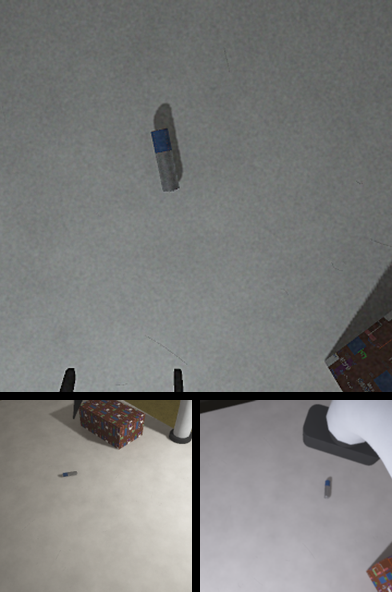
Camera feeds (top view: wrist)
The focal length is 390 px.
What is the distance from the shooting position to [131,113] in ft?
1.034

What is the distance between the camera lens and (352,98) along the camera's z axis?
0.319m

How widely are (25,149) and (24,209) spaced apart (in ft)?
0.172

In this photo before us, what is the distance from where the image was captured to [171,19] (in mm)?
304

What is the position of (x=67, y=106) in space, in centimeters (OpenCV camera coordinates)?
(-10.7, -7.5, 31.3)

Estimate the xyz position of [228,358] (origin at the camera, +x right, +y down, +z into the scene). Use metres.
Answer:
(0.028, 0.147, 0.354)

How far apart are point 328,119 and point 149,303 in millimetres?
216

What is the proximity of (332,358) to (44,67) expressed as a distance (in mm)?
349

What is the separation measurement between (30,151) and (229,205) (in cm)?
17.5

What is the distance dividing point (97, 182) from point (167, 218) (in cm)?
6.7

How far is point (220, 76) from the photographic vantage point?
0.313 meters

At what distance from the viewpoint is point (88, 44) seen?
305 millimetres

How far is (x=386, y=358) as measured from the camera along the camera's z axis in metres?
0.312

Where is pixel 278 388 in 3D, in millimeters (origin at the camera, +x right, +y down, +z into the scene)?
(74, 175, 360)

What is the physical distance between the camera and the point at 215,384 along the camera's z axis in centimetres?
35.8

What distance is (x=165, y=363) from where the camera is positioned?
35.3 cm

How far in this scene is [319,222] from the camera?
335 mm
